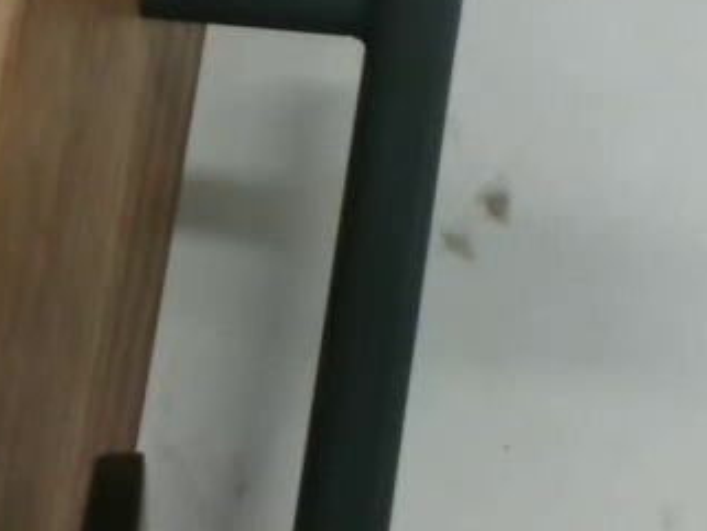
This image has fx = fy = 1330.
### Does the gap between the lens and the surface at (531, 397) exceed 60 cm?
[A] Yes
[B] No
[B] No

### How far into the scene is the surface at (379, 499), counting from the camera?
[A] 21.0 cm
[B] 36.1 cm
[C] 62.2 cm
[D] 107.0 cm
[A] 21.0 cm

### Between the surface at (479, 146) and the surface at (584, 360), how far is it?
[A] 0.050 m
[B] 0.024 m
[A] 0.050 m

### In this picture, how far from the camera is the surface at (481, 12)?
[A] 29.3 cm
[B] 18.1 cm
[A] 29.3 cm

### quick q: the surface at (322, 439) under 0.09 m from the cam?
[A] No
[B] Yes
[A] No

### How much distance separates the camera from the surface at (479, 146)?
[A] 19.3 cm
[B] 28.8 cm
[B] 28.8 cm

